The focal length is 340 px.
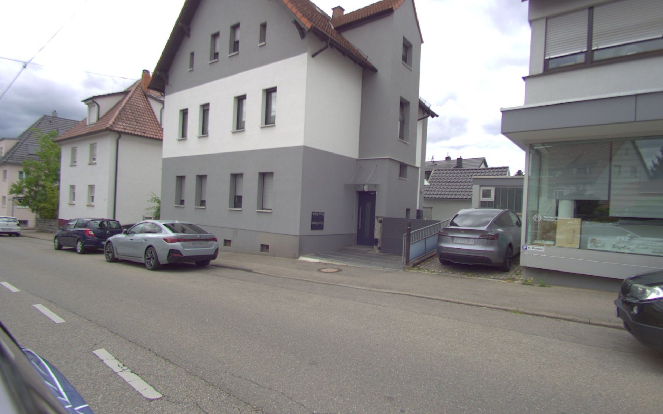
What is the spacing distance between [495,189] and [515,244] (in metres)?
5.03

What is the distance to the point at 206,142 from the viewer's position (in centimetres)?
1584

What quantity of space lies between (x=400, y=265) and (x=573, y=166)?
5.49 meters

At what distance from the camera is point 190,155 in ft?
54.6

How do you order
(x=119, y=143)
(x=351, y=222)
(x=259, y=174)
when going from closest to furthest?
(x=259, y=174)
(x=351, y=222)
(x=119, y=143)

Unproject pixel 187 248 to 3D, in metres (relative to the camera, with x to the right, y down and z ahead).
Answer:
(-3.96, 1.19, 9.84)

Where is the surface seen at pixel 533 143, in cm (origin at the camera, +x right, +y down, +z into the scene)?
(497, -145, 825)

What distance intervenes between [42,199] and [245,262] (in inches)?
1084

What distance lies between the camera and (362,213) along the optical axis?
15103mm

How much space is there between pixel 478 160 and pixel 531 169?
43612 millimetres

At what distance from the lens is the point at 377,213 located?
14388mm

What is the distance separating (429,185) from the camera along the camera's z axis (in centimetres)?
2496

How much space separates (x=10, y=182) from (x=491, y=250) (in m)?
49.5

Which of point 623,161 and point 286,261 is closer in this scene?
point 623,161

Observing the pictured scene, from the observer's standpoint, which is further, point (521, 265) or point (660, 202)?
point (521, 265)

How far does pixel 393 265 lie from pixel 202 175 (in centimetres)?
969

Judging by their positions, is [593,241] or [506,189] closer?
[593,241]

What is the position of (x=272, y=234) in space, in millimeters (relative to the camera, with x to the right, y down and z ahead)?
(-2023, 1059, 13051)

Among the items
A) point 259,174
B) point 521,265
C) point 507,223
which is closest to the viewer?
point 521,265

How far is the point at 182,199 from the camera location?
17.5 m

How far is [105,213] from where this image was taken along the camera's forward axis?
22.8m

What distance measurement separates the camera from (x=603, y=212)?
12296 millimetres

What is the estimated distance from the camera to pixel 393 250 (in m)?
13.7
